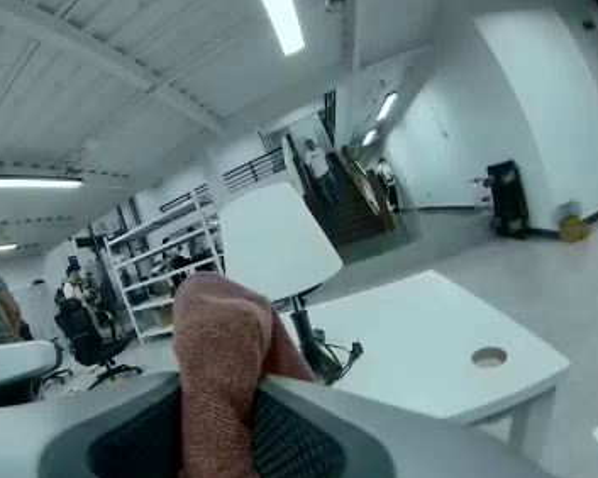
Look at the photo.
Query: Please tell me the depth of the surface at 295,33 as seen from the camera. A rough figure will do.
Result: 1.8 m.
Query: What's the camera depth reading for the surface at 70,112? A rough figure will do.
Result: 1.7 m.
Query: closer to camera: the surface at 21,148 or the surface at 248,92?
Result: The surface at 21,148.
Query: For this image, is the surface at 370,41 less than 1.7 m away from the camera? Write 1 for yes and 0 for no.
Result: 0
Query: Measure the straight-line distance from the surface at 165,365 to the surface at 21,148. A rough figure will do.
Result: 3.1 m.
Query: How far does the camera sit from the surface at 36,95? A rough figure will do.
Result: 1.3 m.
Query: how far away is the surface at 165,365 from the camera in this shot
A rough figure will do.
Result: 2.6 m.
Query: Between the surface at 36,95 and the surface at 70,112, what's the distance? A rough figure will do.
Result: 0.5 m.
